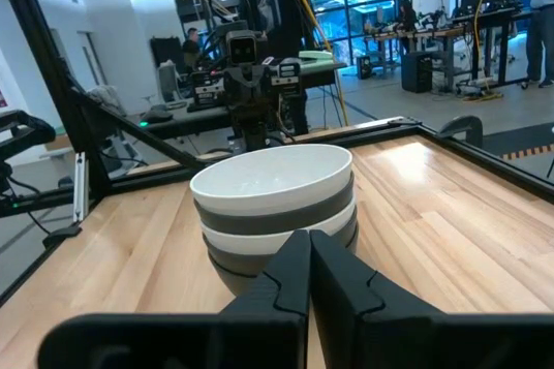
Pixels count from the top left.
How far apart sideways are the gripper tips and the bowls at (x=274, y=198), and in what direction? 1.6 cm to the left
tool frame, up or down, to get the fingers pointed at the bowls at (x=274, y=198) down
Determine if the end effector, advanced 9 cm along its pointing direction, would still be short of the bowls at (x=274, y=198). yes
